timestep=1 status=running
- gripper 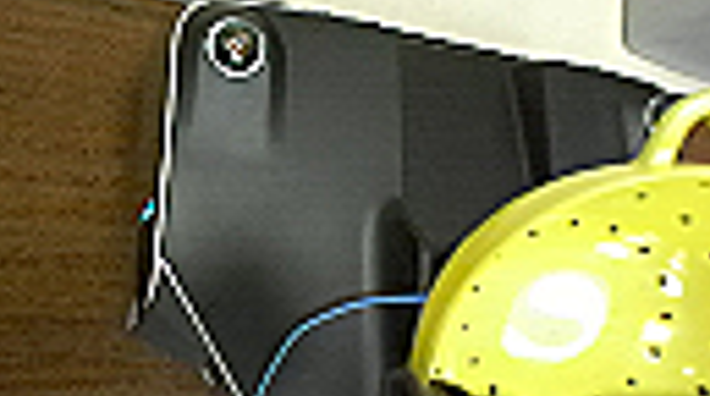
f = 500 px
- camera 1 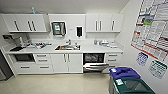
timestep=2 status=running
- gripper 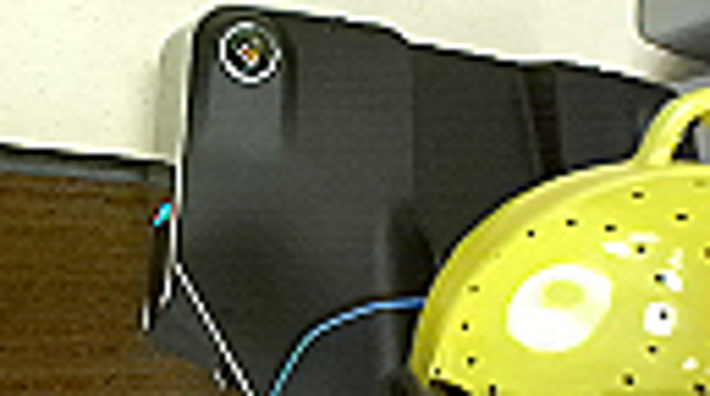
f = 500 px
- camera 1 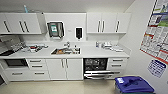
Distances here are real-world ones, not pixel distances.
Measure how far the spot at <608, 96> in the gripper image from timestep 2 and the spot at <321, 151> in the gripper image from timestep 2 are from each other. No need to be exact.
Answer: 40 cm.
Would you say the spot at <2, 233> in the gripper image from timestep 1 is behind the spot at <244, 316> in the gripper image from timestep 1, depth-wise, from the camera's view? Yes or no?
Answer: Yes.
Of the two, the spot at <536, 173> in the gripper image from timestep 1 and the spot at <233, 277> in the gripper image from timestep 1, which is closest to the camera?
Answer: The spot at <233, 277> in the gripper image from timestep 1.
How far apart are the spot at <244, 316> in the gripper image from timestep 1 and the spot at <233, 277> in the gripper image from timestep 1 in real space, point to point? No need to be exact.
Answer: 3 cm.
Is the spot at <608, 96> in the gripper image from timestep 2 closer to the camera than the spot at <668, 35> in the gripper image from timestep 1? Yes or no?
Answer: Yes.
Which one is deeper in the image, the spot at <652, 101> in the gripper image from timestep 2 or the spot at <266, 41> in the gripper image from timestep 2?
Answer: The spot at <652, 101> in the gripper image from timestep 2.
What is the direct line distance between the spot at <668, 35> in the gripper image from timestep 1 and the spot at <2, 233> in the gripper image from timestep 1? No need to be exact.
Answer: 117 cm.
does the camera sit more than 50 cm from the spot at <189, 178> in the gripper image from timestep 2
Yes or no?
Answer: No.
